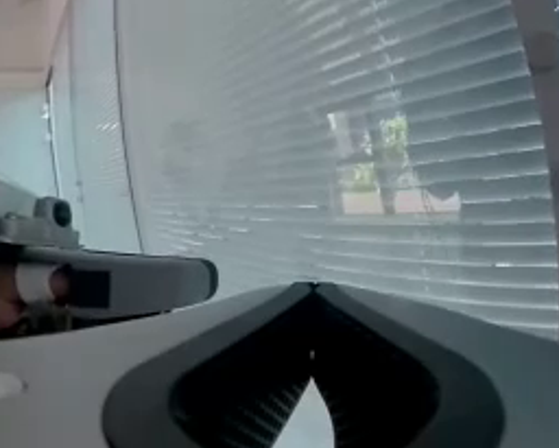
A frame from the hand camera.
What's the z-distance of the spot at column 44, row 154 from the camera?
3.17 m
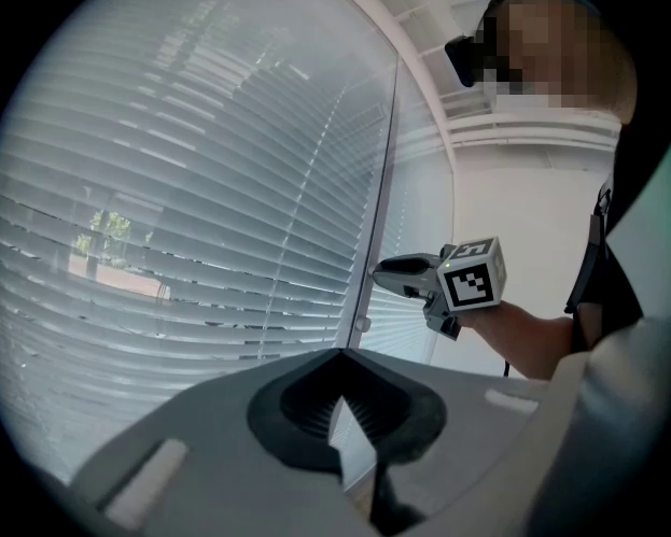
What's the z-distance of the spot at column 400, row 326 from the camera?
0.53 m
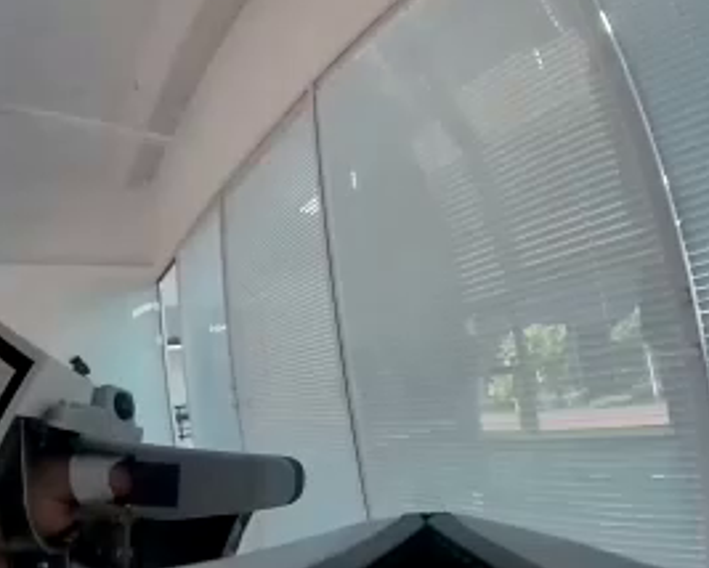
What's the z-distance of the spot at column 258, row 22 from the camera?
2.30 m
